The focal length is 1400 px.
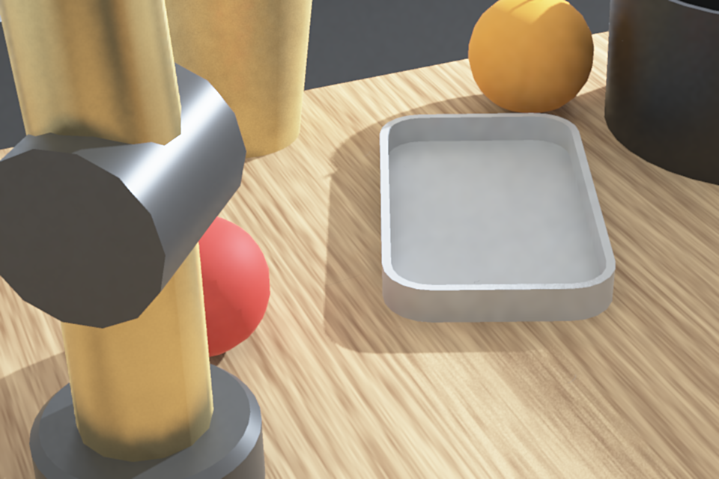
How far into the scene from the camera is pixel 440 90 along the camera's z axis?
2.740ft

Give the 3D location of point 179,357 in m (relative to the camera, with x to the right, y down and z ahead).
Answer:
(-0.062, 0.041, 0.484)

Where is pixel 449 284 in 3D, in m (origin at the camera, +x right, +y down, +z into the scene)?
(0.042, 0.021, 0.651)

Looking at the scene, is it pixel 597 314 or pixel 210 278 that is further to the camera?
pixel 597 314

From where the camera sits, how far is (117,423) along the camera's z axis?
19.34 inches

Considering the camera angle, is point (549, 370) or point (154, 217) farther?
point (549, 370)

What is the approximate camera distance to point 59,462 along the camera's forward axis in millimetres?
499

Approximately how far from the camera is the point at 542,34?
0.765 metres

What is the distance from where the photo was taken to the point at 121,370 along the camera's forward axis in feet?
1.567

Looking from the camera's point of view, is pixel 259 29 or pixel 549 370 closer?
pixel 549 370

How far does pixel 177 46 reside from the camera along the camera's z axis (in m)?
0.738

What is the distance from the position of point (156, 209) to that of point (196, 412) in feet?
0.339

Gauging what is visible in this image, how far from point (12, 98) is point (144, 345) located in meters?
2.549

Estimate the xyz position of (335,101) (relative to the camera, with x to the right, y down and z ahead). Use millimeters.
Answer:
(-14, -82, 825)

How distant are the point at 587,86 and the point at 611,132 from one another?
0.201ft

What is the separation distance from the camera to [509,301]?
24.57 inches

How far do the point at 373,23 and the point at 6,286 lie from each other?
2.622m

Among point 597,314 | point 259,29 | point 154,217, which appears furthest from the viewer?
point 259,29

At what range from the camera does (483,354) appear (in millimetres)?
609

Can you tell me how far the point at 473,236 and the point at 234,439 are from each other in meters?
0.219

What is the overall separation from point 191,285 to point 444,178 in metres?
0.282

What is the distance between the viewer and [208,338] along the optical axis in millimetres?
583

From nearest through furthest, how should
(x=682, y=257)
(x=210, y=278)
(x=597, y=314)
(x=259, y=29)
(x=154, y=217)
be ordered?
(x=154, y=217)
(x=210, y=278)
(x=597, y=314)
(x=682, y=257)
(x=259, y=29)
